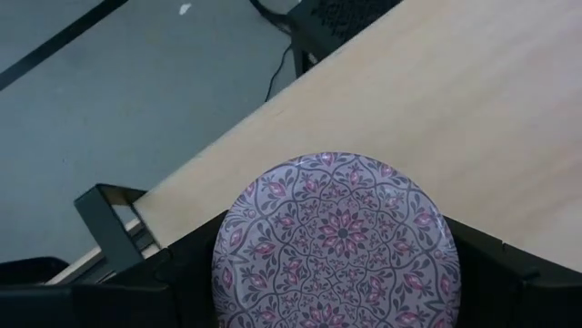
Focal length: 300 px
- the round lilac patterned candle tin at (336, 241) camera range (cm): 7
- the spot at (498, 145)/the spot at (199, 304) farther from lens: spot at (498, 145)
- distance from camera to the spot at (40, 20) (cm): 130
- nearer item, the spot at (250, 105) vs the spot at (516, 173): spot at (516, 173)
